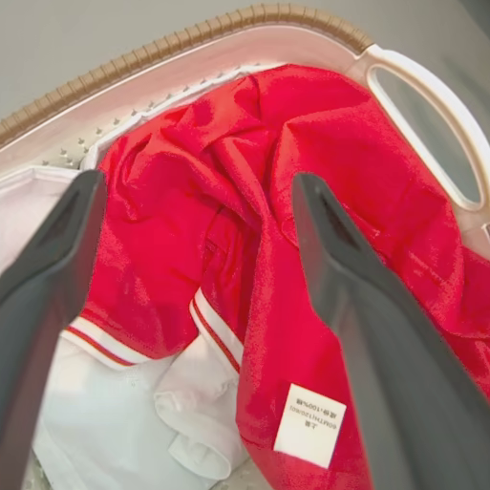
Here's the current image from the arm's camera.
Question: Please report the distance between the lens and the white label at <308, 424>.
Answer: roughly 0.220 m

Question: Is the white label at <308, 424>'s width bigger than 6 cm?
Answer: no

